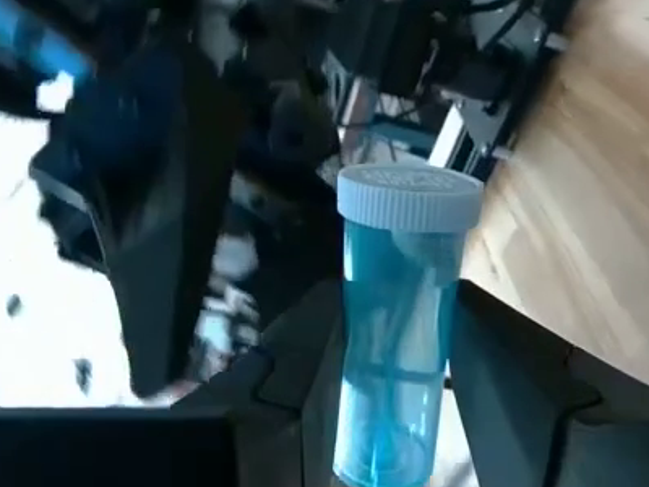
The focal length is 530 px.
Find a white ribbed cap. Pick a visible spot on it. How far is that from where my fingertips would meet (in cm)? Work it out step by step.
Where the fingertips would meet: at (404, 305), depth ~ 11.0 cm
White ribbed cap: at (401, 198), depth ~ 8.9 cm
Forward = object depth - fingertip depth = 8.9 - 11.0 = -2.1 cm
Right of the fingertips ~ -0.2 cm
Down from the fingertips ~ -2.2 cm
Total distance = sqrt(forward**2 + right**2 + down**2) = sqrt((-2.1)**2 + (-0.2)**2 + (-2.2)**2) = 3.0 cm
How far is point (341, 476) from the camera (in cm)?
10.6
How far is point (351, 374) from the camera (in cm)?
10.0
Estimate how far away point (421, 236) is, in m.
0.090
